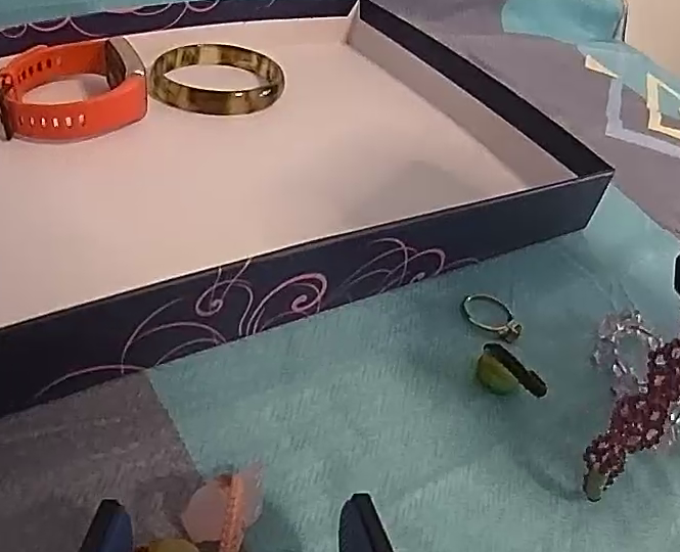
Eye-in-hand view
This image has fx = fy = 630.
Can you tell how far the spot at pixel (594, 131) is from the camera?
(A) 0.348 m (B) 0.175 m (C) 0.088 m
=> (A) 0.348 m
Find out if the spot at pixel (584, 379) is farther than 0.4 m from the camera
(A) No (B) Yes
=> (A) No
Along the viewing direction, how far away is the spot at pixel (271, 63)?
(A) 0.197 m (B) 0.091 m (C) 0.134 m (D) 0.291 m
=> (D) 0.291 m
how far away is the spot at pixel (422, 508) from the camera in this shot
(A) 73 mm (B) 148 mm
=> (B) 148 mm
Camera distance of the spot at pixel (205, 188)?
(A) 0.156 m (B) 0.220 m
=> (B) 0.220 m
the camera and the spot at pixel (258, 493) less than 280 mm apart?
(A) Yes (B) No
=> (A) Yes
